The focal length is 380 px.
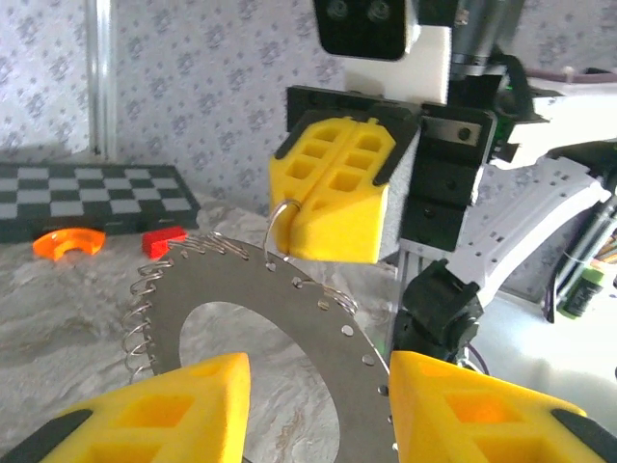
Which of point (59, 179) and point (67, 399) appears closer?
point (67, 399)

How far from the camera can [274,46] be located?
0.709m

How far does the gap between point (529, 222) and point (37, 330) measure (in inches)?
22.34

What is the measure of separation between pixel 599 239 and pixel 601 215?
45 mm

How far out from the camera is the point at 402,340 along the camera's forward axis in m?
0.490

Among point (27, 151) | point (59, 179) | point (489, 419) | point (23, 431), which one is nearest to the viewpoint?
point (489, 419)

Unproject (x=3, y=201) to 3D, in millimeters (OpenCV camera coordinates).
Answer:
(-439, -44, 530)

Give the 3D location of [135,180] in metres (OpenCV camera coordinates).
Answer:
(-0.319, -0.092, 0.676)

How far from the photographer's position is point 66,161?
798 millimetres

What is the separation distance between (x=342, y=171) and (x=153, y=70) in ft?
2.633

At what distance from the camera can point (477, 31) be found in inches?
8.17

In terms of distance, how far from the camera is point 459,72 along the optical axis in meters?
0.218

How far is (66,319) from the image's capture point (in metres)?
0.437

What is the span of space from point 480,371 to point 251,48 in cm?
68.1

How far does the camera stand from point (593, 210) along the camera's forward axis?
0.656 metres

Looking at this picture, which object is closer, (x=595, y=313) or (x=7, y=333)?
(x=7, y=333)

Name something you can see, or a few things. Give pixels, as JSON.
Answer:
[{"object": "flat grey perforated disc", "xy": [318, 333]}, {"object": "keyring", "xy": [278, 225]}]

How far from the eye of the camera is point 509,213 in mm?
444
